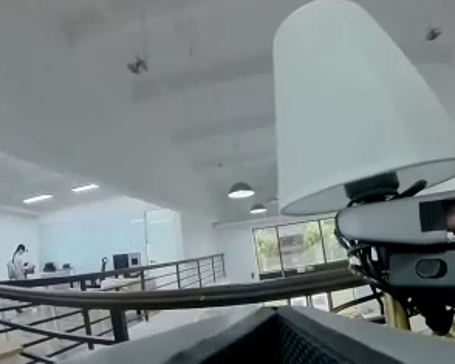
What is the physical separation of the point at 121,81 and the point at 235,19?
1897 millimetres

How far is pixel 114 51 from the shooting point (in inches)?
108.26

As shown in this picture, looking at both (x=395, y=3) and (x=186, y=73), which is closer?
(x=395, y=3)

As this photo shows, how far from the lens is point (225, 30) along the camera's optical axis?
8.653 ft

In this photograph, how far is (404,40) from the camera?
2.55 m

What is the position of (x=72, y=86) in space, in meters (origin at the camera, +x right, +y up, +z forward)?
(-2.039, 1.235, 2.738)

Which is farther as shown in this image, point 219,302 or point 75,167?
point 75,167

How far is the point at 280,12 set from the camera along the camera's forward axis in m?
2.38

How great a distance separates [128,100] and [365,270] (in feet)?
14.02

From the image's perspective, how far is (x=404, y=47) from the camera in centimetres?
265.8

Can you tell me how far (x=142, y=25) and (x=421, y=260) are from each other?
3192 mm

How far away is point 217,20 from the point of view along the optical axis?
8.167 ft

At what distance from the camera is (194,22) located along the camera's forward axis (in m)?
2.49

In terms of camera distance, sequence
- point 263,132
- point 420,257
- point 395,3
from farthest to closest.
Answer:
point 263,132
point 395,3
point 420,257

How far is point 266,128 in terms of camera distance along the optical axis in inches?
194.97

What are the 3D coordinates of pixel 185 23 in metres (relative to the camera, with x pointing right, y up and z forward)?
(-0.550, 1.849, 2.500)

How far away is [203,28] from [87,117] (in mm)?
1921

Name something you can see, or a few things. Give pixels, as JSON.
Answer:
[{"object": "shade", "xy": [354, 101]}]
